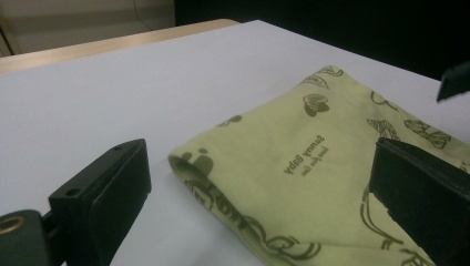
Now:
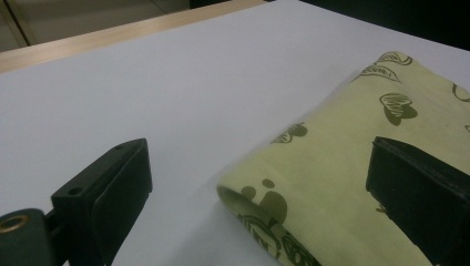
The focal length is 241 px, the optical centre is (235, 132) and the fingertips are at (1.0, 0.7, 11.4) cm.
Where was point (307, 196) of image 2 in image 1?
[231, 160]
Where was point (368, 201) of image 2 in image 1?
[278, 164]
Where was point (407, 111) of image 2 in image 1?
[322, 106]
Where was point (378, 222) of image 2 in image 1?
[283, 179]
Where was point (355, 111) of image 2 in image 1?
[282, 105]
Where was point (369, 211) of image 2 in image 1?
[278, 171]
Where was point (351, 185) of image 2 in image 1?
[267, 154]
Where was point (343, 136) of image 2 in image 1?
[268, 122]
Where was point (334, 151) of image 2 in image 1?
[259, 132]
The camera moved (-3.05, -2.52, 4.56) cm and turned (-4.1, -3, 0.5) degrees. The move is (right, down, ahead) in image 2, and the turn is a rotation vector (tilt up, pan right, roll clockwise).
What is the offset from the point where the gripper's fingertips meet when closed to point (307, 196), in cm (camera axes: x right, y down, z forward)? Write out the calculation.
Same point in image 1: (231, 160)
Lens distortion: small
Without the rotation = (231, 160) rotated by (4.1, 3, -0.5) degrees = (244, 143)
Parallax in x = 244 − 307 = -63 px
Pixels from centre = 244 − 235 = 9 px
Depth = (focal length × move right − pixels from centre × move ahead) ÷ parallax = (241 × (-3.05) − 9 × 4.56) ÷ (-63) = (-735.05 − 41.04) ÷ (-63) = -776.09 ÷ (-63) = 12.3 cm
Right of the camera = (x − centre x) × depth ÷ focal length = (307 − 235) × 12.3 ÷ 241 = 3.7 cm
Down from the camera = (y − centre y) × depth ÷ focal length = (196 − 132) × 12.3 ÷ 241 = 3.3 cm
Offset = (right, down, depth) − fingertips = (3.7, 3.3, 12.3) − (1.0, 0.7, 11.4) = (2.7, 2.6, 0.9) cm
Between the fingers? no
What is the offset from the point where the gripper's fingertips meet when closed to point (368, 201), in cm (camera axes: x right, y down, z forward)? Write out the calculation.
Same point in image 1: (278, 164)
Lens distortion: small
Without the rotation = (278, 164) rotated by (4.1, 3, -0.5) degrees = (291, 146)
Parallax in x = 291 − 368 = -77 px
Pixels from centre = 291 − 235 = 56 px
Depth = (focal length × move right − pixels from centre × move ahead) ÷ parallax = (241 × (-3.05) − 56 × 4.56) ÷ (-77) = (-735.05 − 255.36) ÷ (-77) = -990.41 ÷ (-77) = 12.9 cm
Right of the camera = (x − centre x) × depth ÷ focal length = (368 − 235) × 12.9 ÷ 241 = 7.1 cm
Down from the camera = (y − centre y) × depth ÷ focal length = (201 − 132) × 12.9 ÷ 241 = 3.7 cm
Offset = (right, down, depth) − fingertips = (7.1, 3.7, 12.9) − (1.0, 0.7, 11.4) = (6.1, 3.0, 1.5) cm
Between the fingers? no
